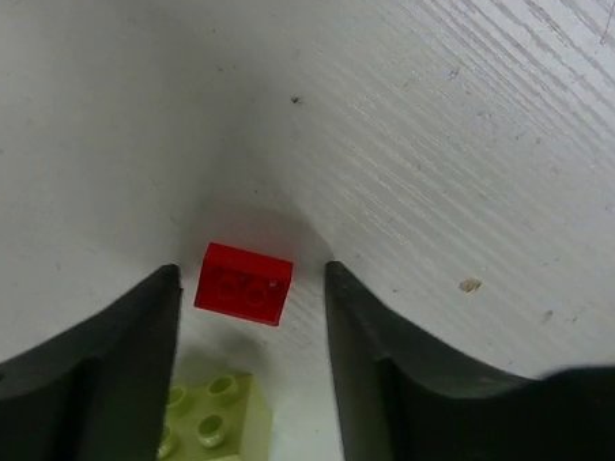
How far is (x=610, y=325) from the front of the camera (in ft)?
0.524

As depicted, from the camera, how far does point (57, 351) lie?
0.276 feet

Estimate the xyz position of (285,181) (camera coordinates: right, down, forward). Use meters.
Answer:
(-0.006, -0.013, 0.142)

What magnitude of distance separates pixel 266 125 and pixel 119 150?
4.0 centimetres

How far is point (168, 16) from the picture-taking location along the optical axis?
0.405 feet

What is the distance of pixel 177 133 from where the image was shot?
0.446ft

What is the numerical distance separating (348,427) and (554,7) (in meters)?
0.102

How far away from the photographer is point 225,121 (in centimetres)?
13.5

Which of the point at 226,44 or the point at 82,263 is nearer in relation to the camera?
the point at 226,44

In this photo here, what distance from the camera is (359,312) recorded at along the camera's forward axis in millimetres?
105

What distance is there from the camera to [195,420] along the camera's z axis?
159mm

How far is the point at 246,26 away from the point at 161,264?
7.1 cm

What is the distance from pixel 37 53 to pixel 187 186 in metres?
0.050

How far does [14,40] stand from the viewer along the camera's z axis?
0.126 m

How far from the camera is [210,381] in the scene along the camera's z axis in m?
0.172

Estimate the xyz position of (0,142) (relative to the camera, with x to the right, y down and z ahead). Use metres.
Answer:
(-0.083, -0.024, 0.138)

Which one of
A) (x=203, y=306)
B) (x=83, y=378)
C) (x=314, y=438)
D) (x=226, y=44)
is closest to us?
(x=83, y=378)

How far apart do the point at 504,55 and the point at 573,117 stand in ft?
0.078

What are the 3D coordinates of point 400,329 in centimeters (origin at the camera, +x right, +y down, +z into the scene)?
(1.6, 1.7, 9.7)

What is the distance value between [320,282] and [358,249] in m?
0.015

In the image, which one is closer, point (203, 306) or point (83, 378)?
point (83, 378)

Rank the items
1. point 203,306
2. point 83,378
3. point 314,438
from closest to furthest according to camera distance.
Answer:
1. point 83,378
2. point 203,306
3. point 314,438

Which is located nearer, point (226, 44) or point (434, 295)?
point (226, 44)
